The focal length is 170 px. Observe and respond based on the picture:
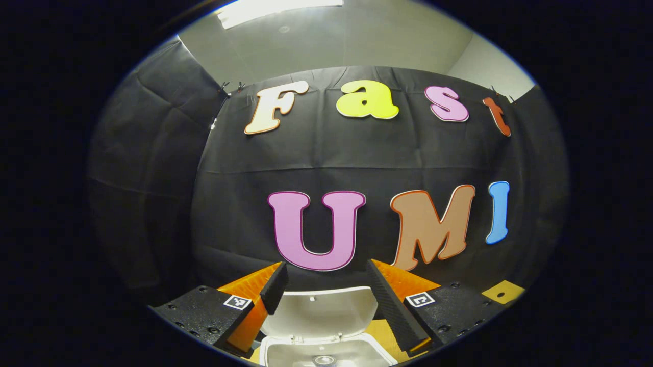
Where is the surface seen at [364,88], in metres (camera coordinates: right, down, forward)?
(0.149, -0.434, 0.517)

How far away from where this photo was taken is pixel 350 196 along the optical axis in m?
0.437

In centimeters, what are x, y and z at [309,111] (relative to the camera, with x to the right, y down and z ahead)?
(-6.4, -30.6, 53.6)

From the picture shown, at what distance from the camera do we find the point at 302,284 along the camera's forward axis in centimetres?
44.2

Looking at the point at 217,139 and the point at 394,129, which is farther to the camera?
the point at 217,139

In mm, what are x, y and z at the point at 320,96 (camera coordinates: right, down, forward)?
(-26, -398, 546)

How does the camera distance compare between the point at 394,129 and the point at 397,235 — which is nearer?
the point at 397,235

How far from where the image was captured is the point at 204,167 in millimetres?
575

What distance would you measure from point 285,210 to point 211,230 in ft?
1.209

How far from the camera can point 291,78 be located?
0.619 metres

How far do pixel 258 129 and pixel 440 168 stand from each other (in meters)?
0.668

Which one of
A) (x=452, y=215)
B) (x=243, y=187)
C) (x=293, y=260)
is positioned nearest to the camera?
(x=452, y=215)

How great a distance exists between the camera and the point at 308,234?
1.514 ft

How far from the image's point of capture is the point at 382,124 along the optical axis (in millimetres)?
474

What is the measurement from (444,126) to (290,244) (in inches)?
27.35

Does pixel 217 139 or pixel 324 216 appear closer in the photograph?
pixel 324 216

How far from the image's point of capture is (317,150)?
19.43 inches

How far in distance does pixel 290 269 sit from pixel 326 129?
1.778 feet

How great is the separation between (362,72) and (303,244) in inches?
32.33

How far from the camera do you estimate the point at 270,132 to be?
21.51 inches

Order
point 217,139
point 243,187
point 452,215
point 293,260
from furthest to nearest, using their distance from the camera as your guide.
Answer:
point 217,139
point 243,187
point 293,260
point 452,215

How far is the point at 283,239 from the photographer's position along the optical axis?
47.2cm

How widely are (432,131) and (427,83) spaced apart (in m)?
0.298
